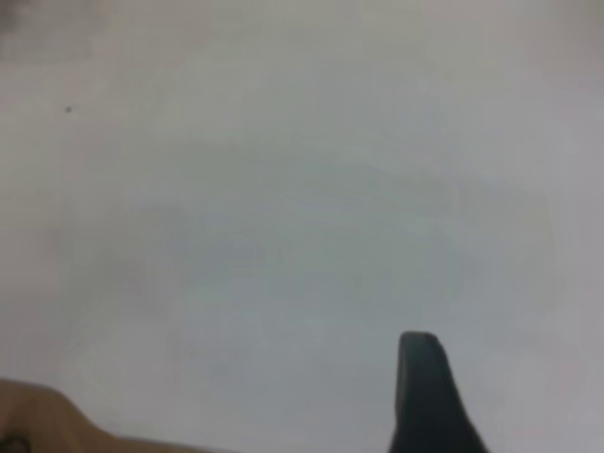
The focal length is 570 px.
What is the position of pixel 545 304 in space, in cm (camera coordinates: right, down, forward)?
(21.4, 6.3, 49.9)

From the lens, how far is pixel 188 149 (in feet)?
1.876

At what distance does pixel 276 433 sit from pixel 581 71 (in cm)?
49.5

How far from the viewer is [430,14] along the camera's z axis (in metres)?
0.662

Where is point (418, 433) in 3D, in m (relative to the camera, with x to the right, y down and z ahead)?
(0.018, 0.030, 0.086)

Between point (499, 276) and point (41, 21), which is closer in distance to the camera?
point (499, 276)

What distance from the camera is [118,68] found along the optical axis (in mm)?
619

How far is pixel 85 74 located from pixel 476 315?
1.520 feet

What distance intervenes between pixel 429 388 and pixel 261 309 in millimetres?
400

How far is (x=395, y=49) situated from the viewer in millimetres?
636

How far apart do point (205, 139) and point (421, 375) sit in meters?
0.503

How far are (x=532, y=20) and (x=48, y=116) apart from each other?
0.540 m

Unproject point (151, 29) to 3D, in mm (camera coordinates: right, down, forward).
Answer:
(-162, -225, 645)

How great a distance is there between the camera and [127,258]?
515mm

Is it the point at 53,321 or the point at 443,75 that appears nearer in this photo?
the point at 53,321

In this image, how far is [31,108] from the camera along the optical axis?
59.2 cm

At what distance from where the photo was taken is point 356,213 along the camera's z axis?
0.540m

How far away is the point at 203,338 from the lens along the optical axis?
481mm

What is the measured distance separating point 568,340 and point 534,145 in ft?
0.657

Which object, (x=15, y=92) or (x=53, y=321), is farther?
(x=15, y=92)

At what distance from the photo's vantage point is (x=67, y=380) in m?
0.463
